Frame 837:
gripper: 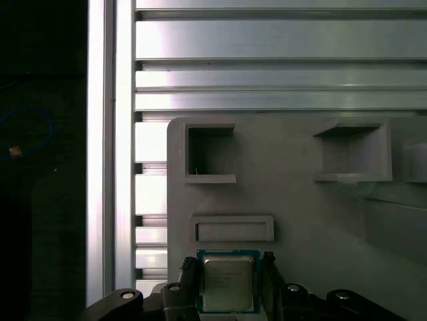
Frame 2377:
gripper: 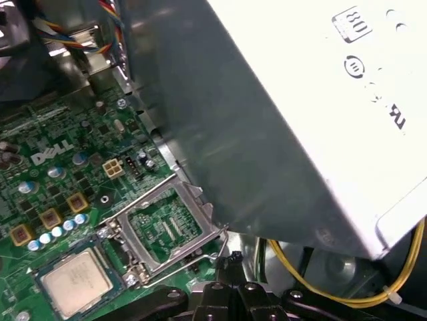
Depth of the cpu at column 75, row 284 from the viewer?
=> Approximately 162 millimeters.
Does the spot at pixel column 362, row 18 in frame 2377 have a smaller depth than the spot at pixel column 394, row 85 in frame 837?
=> Yes.
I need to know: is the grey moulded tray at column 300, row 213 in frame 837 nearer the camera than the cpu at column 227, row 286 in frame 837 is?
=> No.
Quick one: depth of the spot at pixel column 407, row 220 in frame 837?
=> Approximately 149 millimeters.
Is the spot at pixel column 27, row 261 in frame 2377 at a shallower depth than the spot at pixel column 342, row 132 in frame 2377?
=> No.
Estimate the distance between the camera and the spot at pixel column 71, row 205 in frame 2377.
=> Approximately 169 millimeters.
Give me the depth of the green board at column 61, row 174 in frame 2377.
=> Approximately 173 millimeters.
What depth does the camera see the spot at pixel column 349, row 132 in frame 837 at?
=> Approximately 177 millimeters.
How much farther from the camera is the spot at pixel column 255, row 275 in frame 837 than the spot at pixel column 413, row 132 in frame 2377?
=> 84 millimeters.
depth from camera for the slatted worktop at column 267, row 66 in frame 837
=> Approximately 208 millimeters.
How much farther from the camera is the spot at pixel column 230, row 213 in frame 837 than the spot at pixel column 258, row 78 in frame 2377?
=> 132 millimeters.
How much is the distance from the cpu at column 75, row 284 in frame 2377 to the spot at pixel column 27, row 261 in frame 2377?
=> Approximately 34 millimeters.
